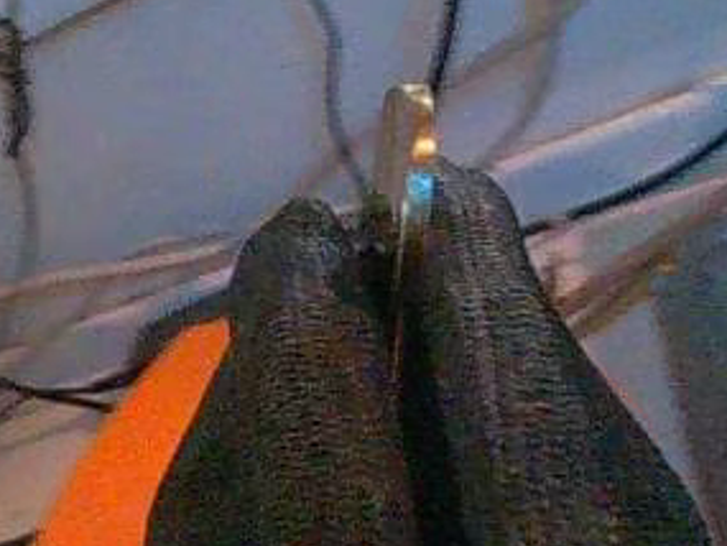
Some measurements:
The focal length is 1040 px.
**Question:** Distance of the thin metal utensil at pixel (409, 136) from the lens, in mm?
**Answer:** Approximately 89 mm.

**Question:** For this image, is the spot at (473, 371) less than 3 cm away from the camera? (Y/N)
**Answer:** N

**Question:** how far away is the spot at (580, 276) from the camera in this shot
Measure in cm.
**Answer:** It's about 47.6 cm away.

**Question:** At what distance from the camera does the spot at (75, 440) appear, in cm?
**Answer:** 55.4 cm from the camera.

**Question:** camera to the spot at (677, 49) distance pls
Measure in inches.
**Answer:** I'd say 19.3 in.

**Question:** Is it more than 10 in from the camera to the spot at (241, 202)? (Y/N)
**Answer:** Y

